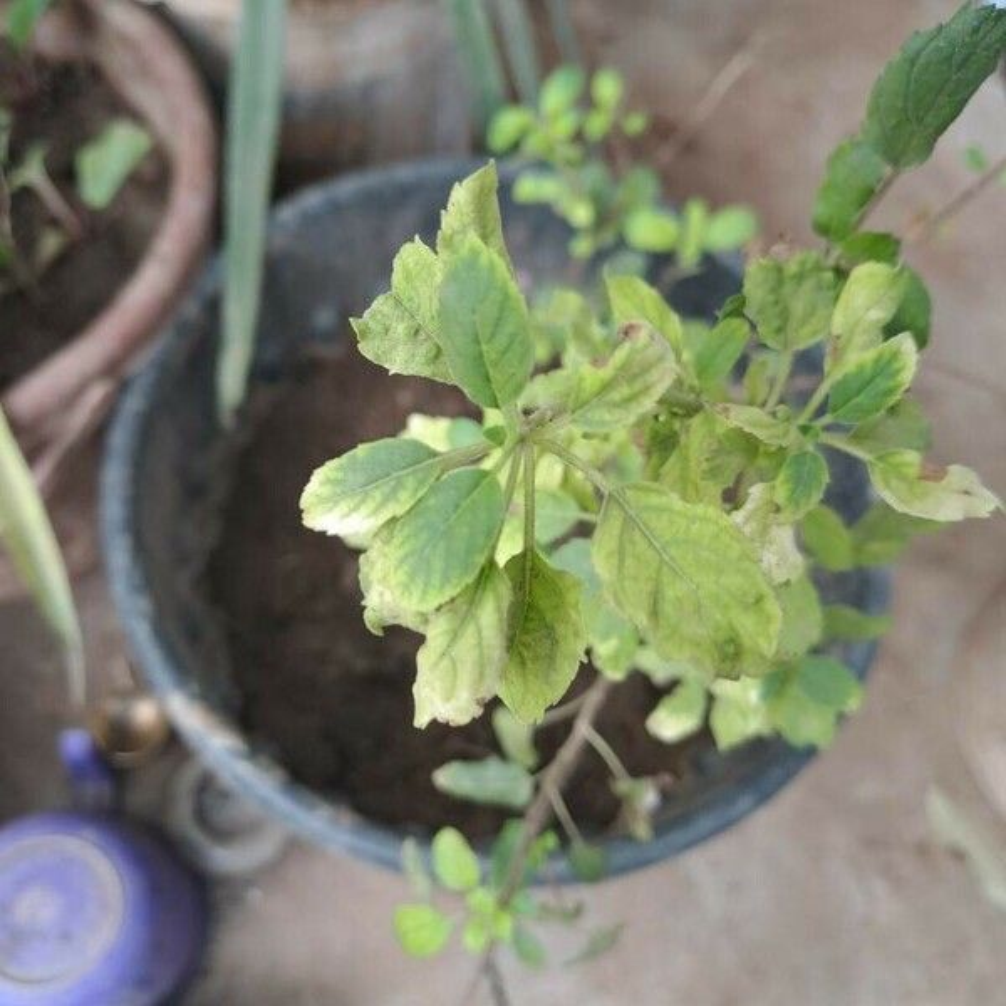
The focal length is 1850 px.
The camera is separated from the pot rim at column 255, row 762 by 0.659 m.
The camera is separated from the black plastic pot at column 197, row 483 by 0.760 m.
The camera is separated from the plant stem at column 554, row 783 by 0.601 m.
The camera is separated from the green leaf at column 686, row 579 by 0.446 m.
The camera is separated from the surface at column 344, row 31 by 0.783 m.
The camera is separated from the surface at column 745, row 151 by 0.957 m.
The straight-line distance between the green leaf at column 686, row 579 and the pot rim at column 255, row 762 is 0.262 m.
